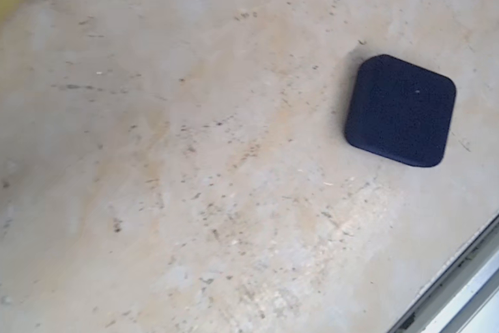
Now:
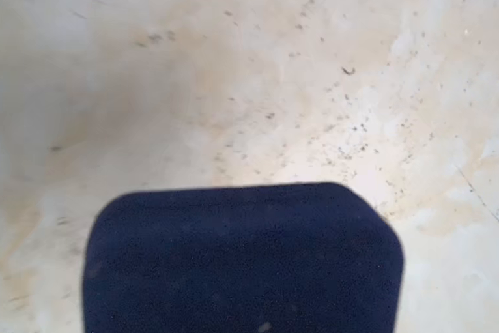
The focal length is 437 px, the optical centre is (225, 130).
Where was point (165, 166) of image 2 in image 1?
[250, 96]
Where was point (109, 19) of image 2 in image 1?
[218, 2]
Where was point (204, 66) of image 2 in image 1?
[274, 34]
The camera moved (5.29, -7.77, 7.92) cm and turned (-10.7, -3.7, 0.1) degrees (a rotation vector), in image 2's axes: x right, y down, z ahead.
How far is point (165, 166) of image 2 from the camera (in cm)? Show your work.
Same point in image 1: (250, 96)
Lens distortion: small
With the camera's turn undone = (250, 96) rotated by (10.7, 3.7, -0.1) degrees = (280, 11)
Disparity in y = 11 - 166 = -155 px
Pixels from centre = 11 - 130 = -119 px
Depth = (focal length · move down - pixels from centre · move ahead) / disparity = (437 · (-7.77) - (-119) · 7.92) / (-155) = (-3395.49 - (-942.48)) / (-155) = -2453.01 / (-155) = 15.8 cm
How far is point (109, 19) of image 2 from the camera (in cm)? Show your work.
Same point in image 1: (218, 2)
Lens distortion: small, but non-square pixels can throw off triangulation
Depth ≈ 15.6 cm
